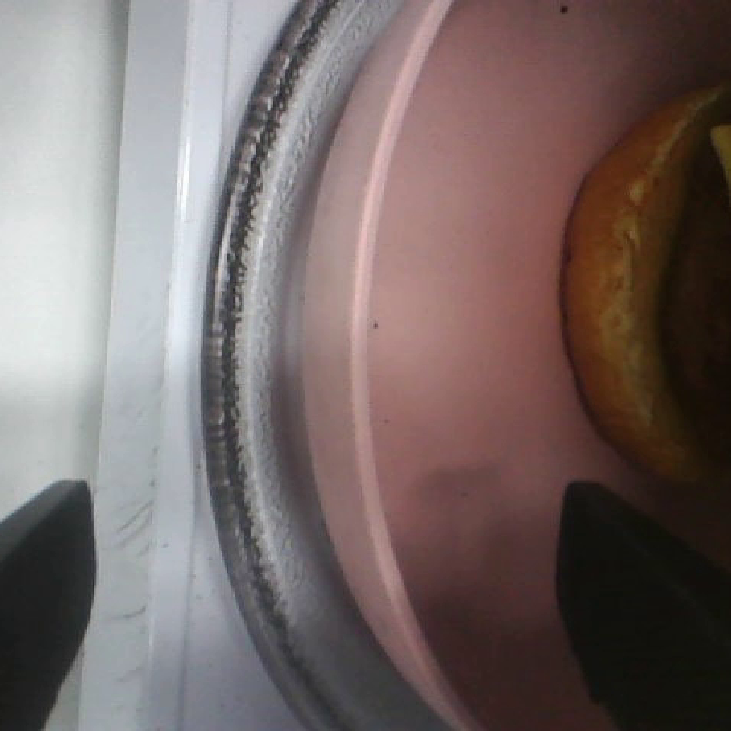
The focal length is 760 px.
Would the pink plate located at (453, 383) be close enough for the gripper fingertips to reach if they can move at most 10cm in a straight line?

yes

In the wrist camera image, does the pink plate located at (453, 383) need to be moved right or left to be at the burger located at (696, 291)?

right

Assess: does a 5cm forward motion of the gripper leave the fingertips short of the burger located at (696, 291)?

yes

